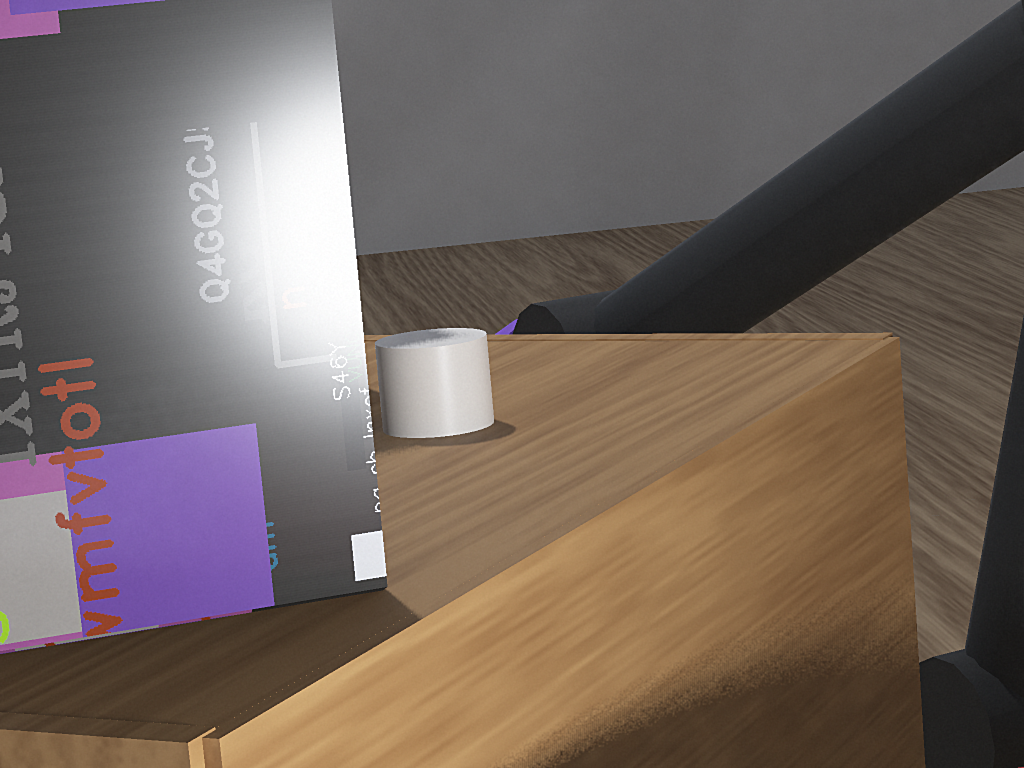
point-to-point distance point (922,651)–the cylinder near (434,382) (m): 0.939
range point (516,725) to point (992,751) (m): 0.503
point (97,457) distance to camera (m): 0.537
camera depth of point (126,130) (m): 0.530
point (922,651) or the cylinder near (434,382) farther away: point (922,651)
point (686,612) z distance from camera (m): 0.655
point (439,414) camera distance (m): 0.710
